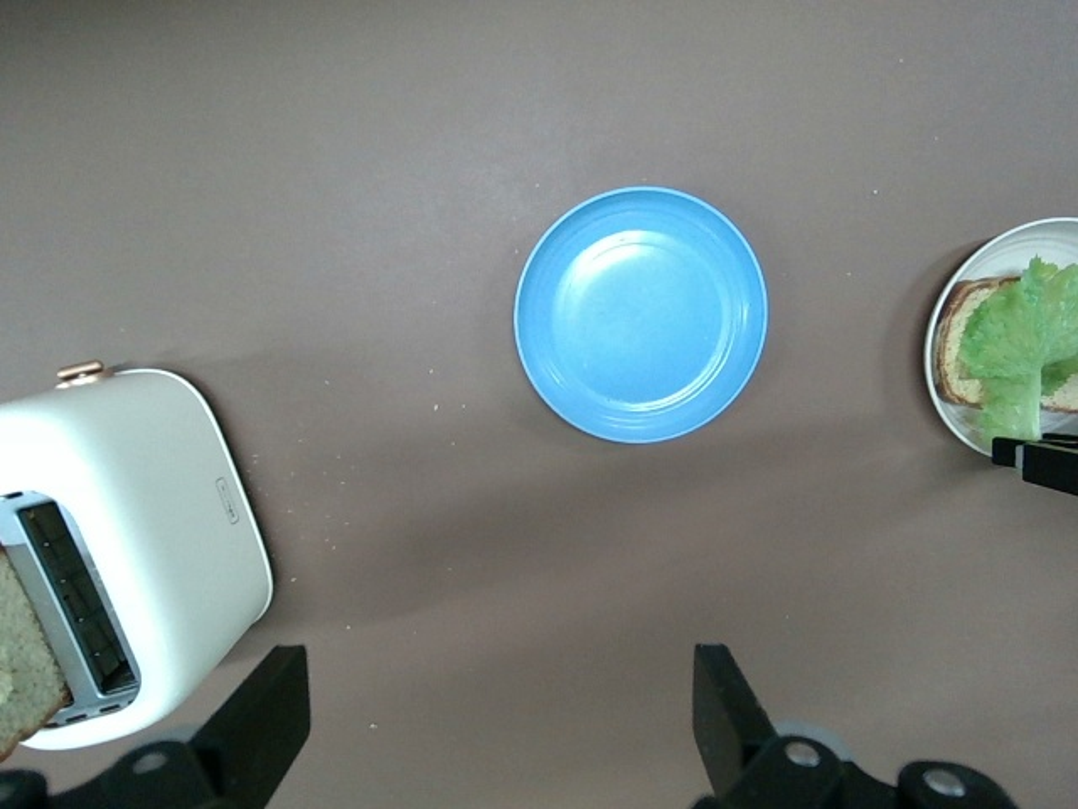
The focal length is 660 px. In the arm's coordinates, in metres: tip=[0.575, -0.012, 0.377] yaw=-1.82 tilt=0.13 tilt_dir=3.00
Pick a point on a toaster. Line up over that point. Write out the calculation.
Toaster: pixel (132, 540)
Spot straight below the gripper: (525, 387)
Error right in the image: about -0.240 m
Error up in the image: about -0.061 m
Image right, in the arm's axes = (cos(yaw), sin(yaw)) = (cos(-1.82), sin(-1.82)) = (-0.247, -0.969)
Image up, in the arm's axes = (-sin(yaw), cos(yaw)) = (0.969, -0.247)
Move = error right * image right + error up * image up = -0.240 * (-0.247, -0.969) + (-0.061) * (0.969, -0.247) = (0.000, 0.248) m
Target = tip + move = (0.575, -0.012) + (0.000, 0.248) = (0.575, 0.236) m
Length of the move = sqrt(0.000^2 + 0.248^2) = 0.248 m
Already lined up (within 0.02 m)? 0.248 >= 0.02, so no
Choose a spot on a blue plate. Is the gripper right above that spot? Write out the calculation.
Blue plate: pixel (642, 294)
Spot straight below the gripper: (525, 387)
Error right in the image: about 0.095 m
Error up in the image: about 0.075 m
Image right, in the arm's axes = (cos(yaw), sin(yaw)) = (cos(-1.82), sin(-1.82)) = (-0.247, -0.969)
Image up, in the arm's axes = (-sin(yaw), cos(yaw)) = (0.969, -0.247)
Move = error right * image right + error up * image up = 0.095 * (-0.247, -0.969) + 0.075 * (0.969, -0.247) = (0.049, -0.111) m
Target = tip + move = (0.575, -0.012) + (0.049, -0.111) = (0.624, -0.123) m
Length of the move = sqrt(0.049^2 + (-0.111)^2) = 0.121 m
Lined up (within 0.02 m)? 0.121 >= 0.02, so no
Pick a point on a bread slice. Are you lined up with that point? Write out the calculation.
Bread slice: pixel (31, 681)
Spot straight below the gripper: (525, 387)
Error right in the image: about -0.297 m
Error up in the image: about -0.140 m
Image right, in the arm's axes = (cos(yaw), sin(yaw)) = (cos(-1.82), sin(-1.82)) = (-0.247, -0.969)
Image up, in the arm's axes = (-sin(yaw), cos(yaw)) = (0.969, -0.247)
Move = error right * image right + error up * image up = -0.297 * (-0.247, -0.969) + (-0.140) * (0.969, -0.247) = (-0.062, 0.322) m
Target = tip + move = (0.575, -0.012) + (-0.062, 0.322) = (0.513, 0.310) m
Length of the move = sqrt((-0.062)^2 + 0.322^2) = 0.328 m
Lined up (within 0.02 m)? 0.328 >= 0.02, so no
